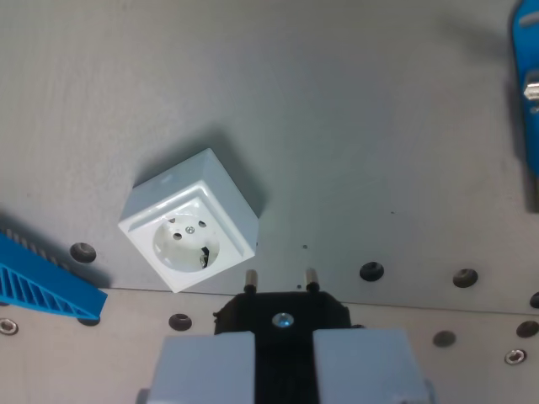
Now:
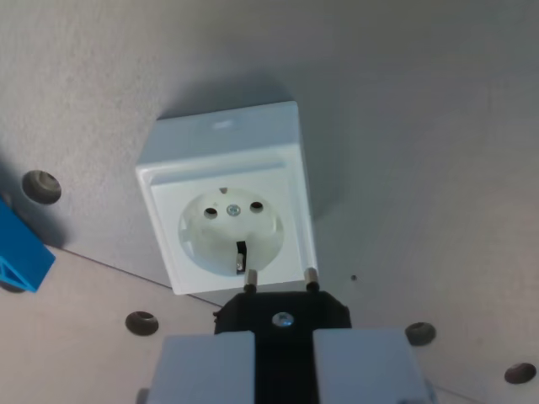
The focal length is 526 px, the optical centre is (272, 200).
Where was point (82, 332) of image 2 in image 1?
[145, 340]
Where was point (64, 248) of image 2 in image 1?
[112, 287]
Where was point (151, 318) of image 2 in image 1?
[186, 318]
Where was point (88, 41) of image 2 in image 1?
[74, 157]
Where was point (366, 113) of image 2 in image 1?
[257, 138]
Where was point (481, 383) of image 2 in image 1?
[439, 294]
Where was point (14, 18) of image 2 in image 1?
[29, 160]
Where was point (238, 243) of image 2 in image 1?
[203, 249]
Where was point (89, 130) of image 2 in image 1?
[96, 208]
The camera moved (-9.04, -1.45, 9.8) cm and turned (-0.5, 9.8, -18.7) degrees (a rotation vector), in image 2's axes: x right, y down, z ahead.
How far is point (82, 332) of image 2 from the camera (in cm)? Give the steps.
Match in image 1: (145, 340)
Lens distortion: small
Corrected for the turn = (145, 340) rotated by (0.5, -9.8, 18.7) degrees = (5, 278)
Parallax in x = 5 − 82 = -77 px
Pixels from centre = 5 − 272 = -267 px
Depth = (focal length × move right − pixels from centre × move ahead) ÷ parallax = (526 × (-9.04) − (-267) × 9.8) ÷ (-77) = (-4755.04 − (-2616.6)) ÷ (-77) = -2138.44 ÷ (-77) = 27.8 cm
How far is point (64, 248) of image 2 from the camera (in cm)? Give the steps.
Match in image 1: (112, 287)
Lens distortion: small
Corrected for the turn = (112, 287) rotated by (0.5, -9.8, 18.7) degrees = (-12, 213)
Parallax in x = -12 − 64 = -76 px
Pixels from centre = -12 − 272 = -284 px
Depth = (focal length × move right − pixels from centre × move ahead) ÷ parallax = (526 × (-9.04) − (-284) × 9.8) ÷ (-76) = (-4755.04 − (-2783.2)) ÷ (-76) = -1971.84 ÷ (-76) = 25.9 cm
